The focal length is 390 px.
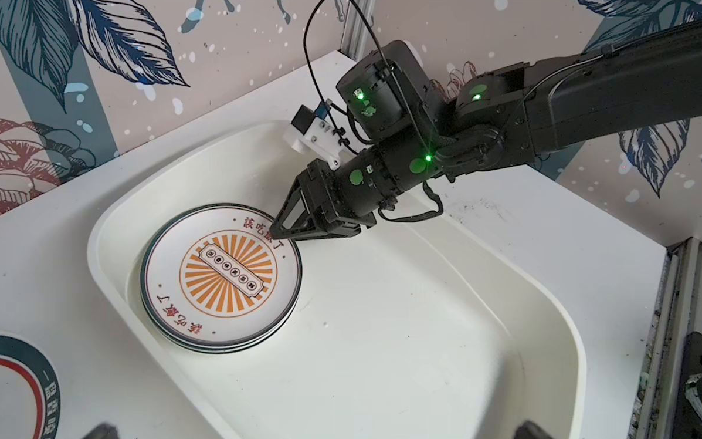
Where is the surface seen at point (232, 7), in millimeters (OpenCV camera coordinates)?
(-190, -315, 609)

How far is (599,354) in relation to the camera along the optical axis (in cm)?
53.5

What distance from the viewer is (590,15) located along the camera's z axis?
63.9cm

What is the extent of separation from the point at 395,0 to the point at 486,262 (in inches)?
22.69

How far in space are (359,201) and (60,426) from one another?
1.121ft

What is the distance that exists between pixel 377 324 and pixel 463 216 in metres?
0.241

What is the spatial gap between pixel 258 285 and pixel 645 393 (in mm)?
484

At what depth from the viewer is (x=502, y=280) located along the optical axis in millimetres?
477

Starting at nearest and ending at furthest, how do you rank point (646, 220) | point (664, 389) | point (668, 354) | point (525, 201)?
1. point (664, 389)
2. point (668, 354)
3. point (525, 201)
4. point (646, 220)

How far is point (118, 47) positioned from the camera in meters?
0.490

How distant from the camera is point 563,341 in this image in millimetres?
434

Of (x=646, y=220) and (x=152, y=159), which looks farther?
(x=646, y=220)

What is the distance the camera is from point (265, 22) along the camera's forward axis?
0.681 m

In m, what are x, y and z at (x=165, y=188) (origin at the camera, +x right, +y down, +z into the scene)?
(-0.230, -0.036, 0.466)

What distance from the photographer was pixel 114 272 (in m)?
0.388

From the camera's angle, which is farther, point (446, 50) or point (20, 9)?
point (446, 50)

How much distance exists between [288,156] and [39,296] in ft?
1.114

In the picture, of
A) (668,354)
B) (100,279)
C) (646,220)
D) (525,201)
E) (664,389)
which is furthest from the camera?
(646,220)

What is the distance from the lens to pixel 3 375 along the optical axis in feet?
1.135

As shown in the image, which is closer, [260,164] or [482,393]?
[482,393]

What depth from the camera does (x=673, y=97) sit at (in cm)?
28.3

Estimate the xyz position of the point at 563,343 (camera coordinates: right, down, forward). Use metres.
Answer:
(0.216, 0.119, 0.433)

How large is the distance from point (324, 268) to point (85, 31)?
39.8 cm
